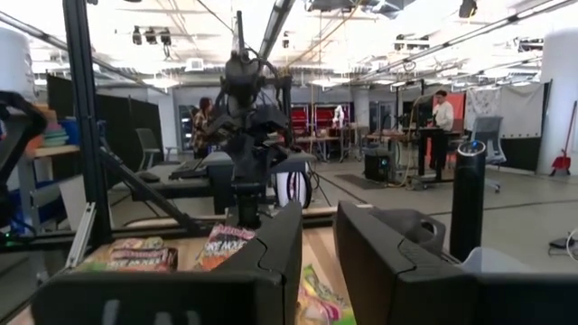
| fingertips → the lime chili noodle packet seen at x=338, y=308 (centimeters) | 36.5 |
